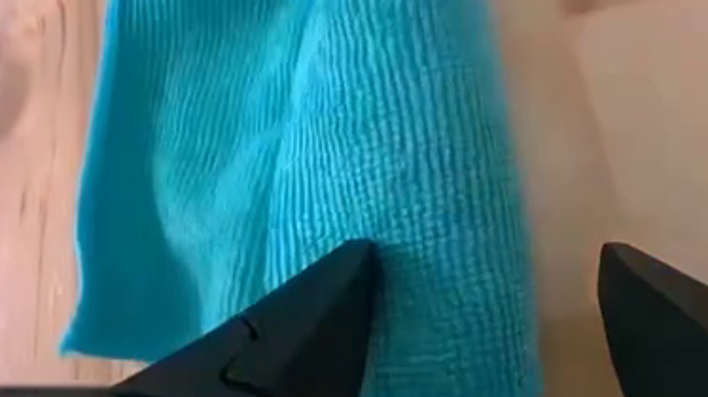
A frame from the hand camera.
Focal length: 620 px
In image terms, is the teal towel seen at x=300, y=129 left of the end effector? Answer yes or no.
Yes.

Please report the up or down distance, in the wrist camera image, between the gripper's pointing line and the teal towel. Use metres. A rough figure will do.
0.02 metres up.

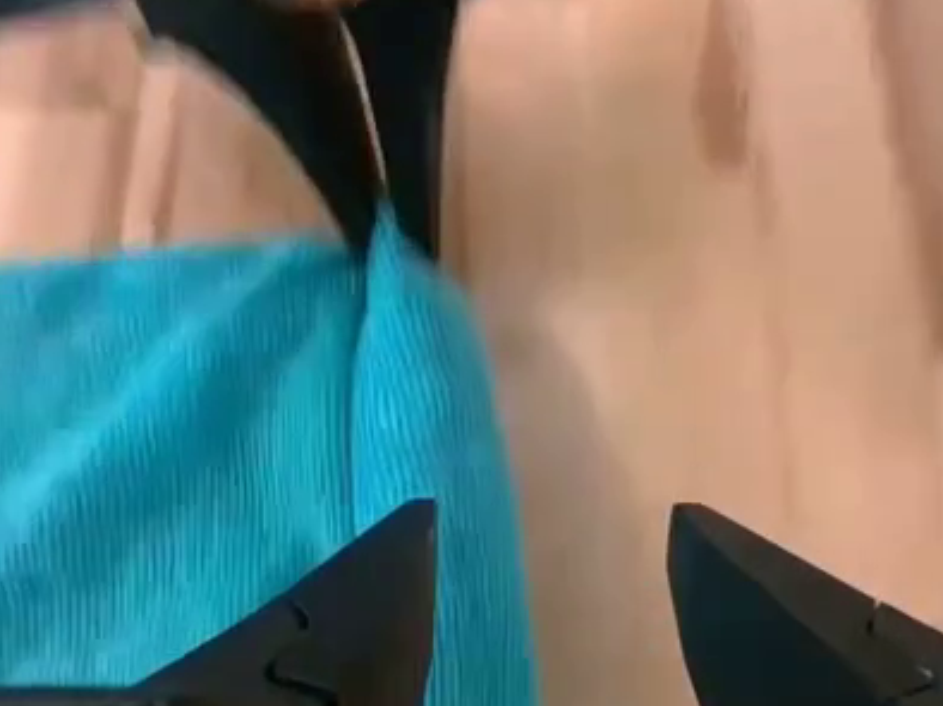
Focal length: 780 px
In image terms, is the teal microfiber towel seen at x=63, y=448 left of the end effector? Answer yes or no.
Yes.

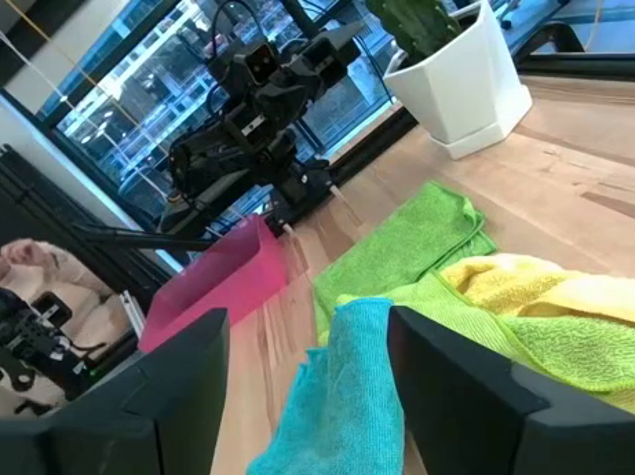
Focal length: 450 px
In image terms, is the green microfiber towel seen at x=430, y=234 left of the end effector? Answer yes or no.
No.

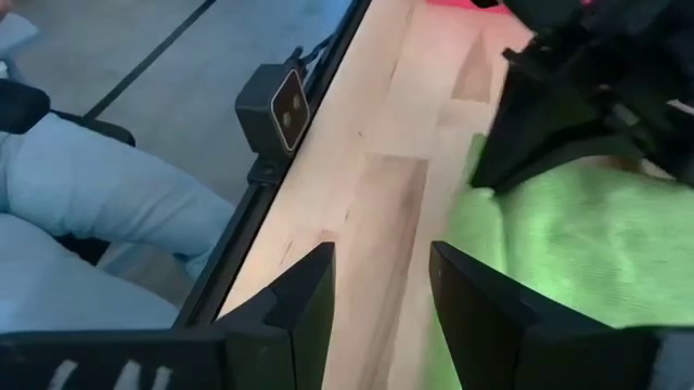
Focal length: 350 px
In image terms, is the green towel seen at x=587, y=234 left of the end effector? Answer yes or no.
No.

